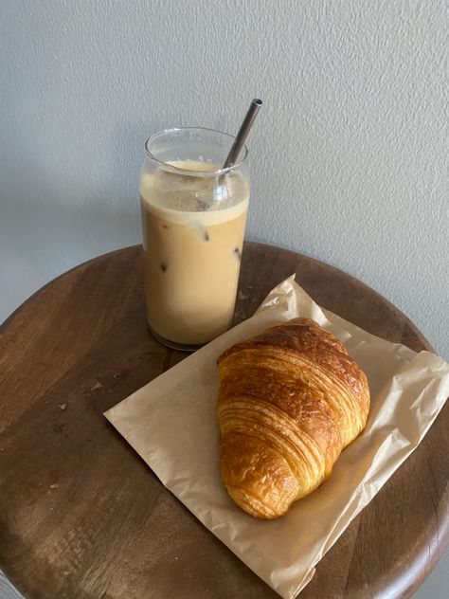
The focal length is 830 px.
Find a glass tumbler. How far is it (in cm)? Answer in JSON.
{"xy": [191, 233], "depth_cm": 52.8}
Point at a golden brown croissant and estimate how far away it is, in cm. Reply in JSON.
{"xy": [286, 413], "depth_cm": 48.0}
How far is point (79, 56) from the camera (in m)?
0.656
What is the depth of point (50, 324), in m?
0.592
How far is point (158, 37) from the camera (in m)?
0.614
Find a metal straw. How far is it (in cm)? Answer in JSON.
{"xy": [242, 133], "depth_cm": 51.5}
